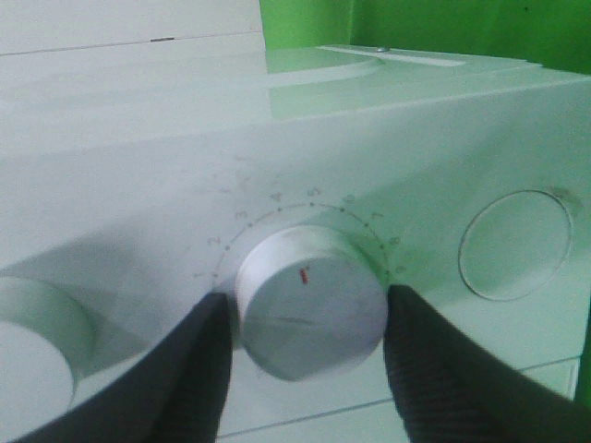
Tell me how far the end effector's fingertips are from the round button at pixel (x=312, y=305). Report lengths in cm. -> 1.6 centimetres
